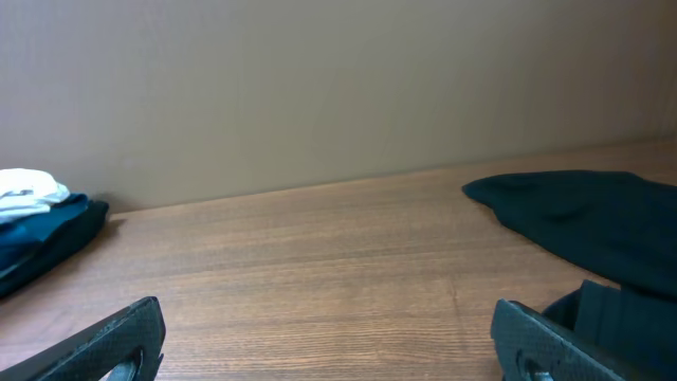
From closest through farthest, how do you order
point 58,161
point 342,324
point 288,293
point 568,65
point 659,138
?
1. point 342,324
2. point 288,293
3. point 568,65
4. point 659,138
5. point 58,161

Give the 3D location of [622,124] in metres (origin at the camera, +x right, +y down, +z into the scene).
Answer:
(0.467, -0.106, 0.553)

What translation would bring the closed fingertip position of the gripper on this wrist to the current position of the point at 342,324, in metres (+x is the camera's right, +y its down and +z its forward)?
(0.007, 0.097, 0.240)

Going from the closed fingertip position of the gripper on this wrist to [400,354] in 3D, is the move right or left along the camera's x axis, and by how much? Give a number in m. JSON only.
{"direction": "right", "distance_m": 0.056}

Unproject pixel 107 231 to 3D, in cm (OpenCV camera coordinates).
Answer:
(-42.2, 7.7, 63.0)

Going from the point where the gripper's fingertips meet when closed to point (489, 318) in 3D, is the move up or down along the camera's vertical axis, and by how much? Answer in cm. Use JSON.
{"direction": "down", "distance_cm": 8.2}

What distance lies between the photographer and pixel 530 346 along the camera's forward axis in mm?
78

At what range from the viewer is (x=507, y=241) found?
40.3 centimetres

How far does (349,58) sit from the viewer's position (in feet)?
1.76

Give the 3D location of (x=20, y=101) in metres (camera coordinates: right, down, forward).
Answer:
(-0.570, -0.160, 0.616)

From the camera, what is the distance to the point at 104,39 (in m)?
0.55

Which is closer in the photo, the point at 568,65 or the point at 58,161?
the point at 568,65

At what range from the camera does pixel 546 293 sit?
32.4 cm

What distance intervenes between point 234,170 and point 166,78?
7.55 inches

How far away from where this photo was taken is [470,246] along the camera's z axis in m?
0.41

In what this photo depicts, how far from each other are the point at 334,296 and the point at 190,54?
0.45 metres

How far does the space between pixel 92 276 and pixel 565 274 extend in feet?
1.99

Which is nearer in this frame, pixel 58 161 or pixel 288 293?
pixel 288 293

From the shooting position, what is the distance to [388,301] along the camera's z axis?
1.152ft

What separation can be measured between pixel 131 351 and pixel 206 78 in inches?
22.11

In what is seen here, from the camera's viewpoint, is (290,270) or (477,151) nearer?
(290,270)

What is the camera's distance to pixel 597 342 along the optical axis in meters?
0.25

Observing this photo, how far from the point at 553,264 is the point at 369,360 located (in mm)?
219

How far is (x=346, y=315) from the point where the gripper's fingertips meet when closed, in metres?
0.27

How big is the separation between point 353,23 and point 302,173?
266mm

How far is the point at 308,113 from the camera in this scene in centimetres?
58.3

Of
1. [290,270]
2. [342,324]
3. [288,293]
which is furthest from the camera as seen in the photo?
[290,270]
